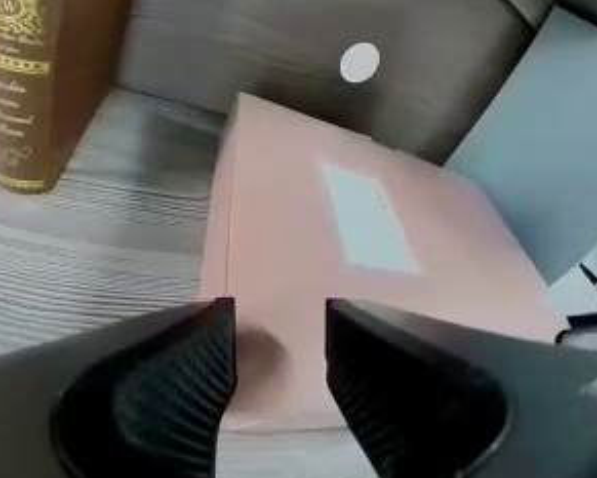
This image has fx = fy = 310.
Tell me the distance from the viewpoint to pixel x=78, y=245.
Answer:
15.6 centimetres
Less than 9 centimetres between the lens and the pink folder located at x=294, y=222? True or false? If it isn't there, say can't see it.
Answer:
false
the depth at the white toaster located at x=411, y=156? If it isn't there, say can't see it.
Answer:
can't see it
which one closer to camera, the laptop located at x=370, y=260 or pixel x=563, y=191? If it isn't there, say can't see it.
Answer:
can't see it
